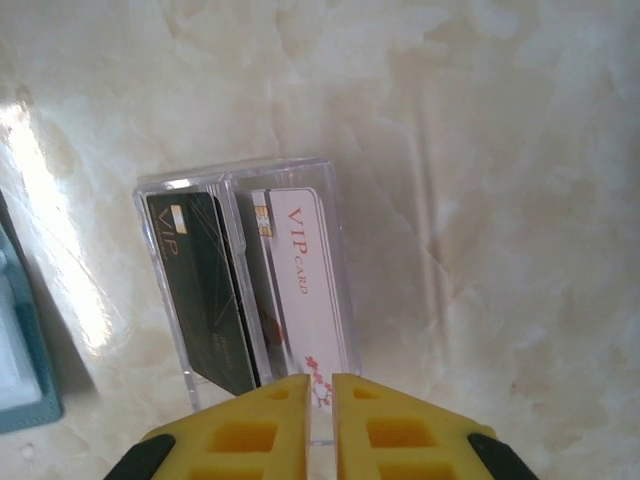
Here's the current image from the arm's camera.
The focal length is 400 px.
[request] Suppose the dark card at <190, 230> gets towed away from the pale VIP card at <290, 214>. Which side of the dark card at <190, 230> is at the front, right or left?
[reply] left
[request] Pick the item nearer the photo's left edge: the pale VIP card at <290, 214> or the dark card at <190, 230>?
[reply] the dark card
